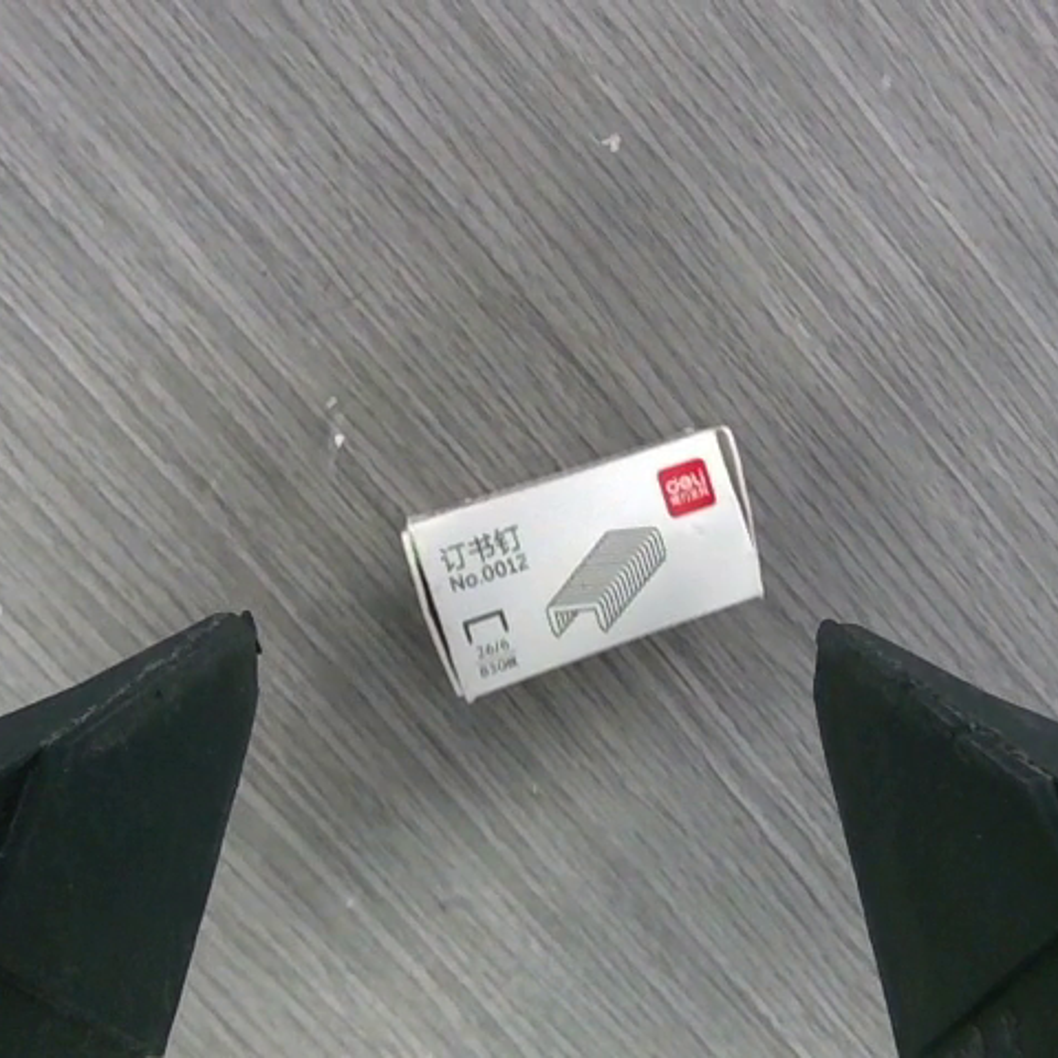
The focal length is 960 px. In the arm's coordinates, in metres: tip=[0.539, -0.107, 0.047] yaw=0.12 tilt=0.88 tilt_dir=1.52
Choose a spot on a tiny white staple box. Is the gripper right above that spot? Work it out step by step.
Tiny white staple box: at (605, 552)
Going straight down, the gripper lands at: (524, 643)
Gap right in the picture ~ 0.013 m
Gap up in the picture ~ 0.015 m
Picture right, in the arm's axes = (cos(yaw), sin(yaw)) = (cos(0.12), sin(0.12)) = (0.993, 0.120)
Picture up, in the arm's axes = (-sin(yaw), cos(yaw)) = (-0.120, 0.993)
Move = gap right * picture right + gap up * picture up = 0.013 * (0.993, 0.120) + 0.015 * (-0.120, 0.993) = (0.011, 0.016) m
Goal = tip + move = (0.539, -0.107) + (0.011, 0.016) = (0.550, -0.091) m
Length of the move = sqrt(0.011**2 + 0.016**2) = 0.019 m
Lined up (within 0.02 m)? 0.019 < 0.02, so yes
